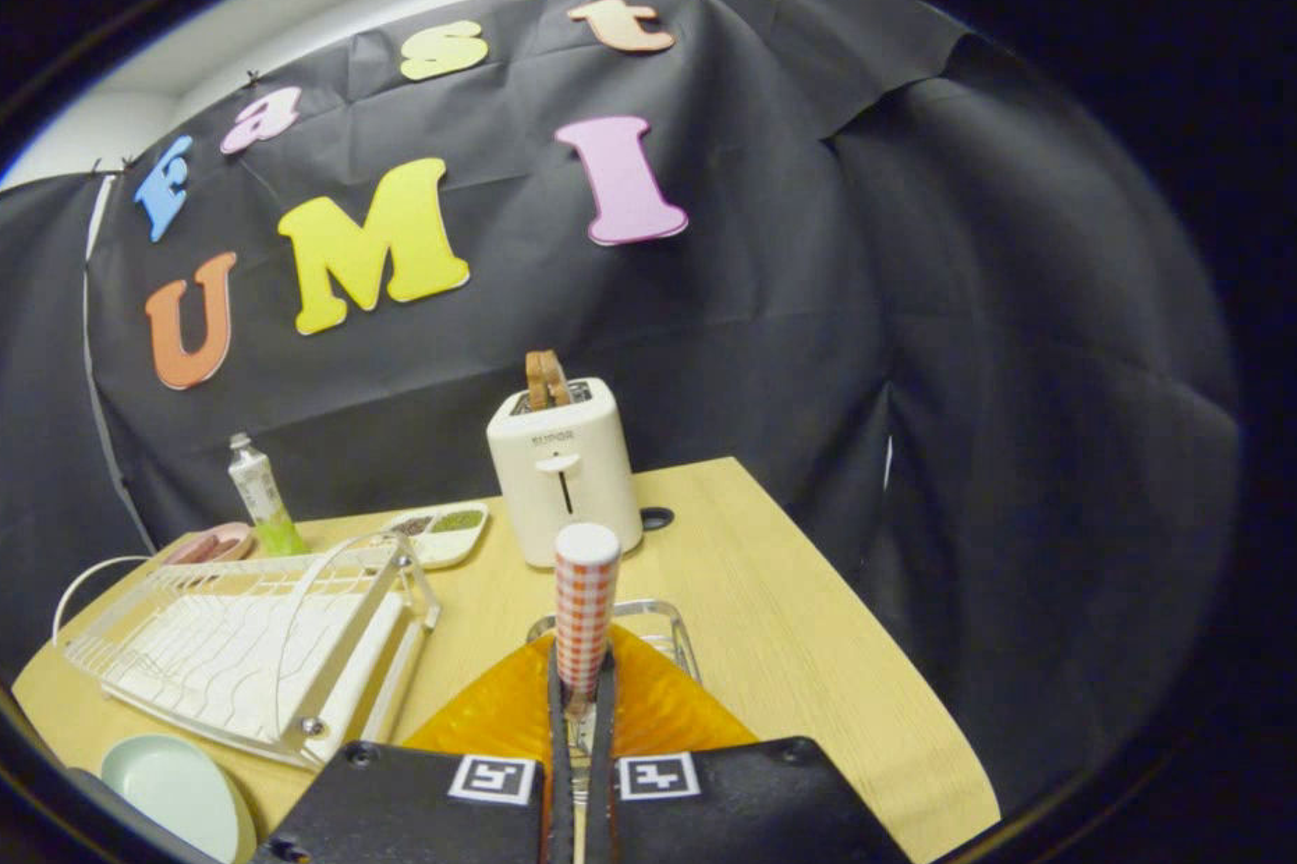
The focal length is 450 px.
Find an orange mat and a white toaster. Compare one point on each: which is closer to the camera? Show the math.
Orange mat: at (654, 711), depth ≈ 8.9 cm
White toaster: at (563, 467), depth ≈ 39.2 cm
Comparison: 8.9 < 39.2
Closer to the camera: orange mat
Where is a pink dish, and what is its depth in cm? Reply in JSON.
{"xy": [211, 546], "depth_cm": 57.8}
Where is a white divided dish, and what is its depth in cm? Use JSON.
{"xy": [442, 530], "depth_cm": 55.7}
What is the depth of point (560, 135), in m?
0.588
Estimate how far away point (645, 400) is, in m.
0.739
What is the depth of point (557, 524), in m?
0.420
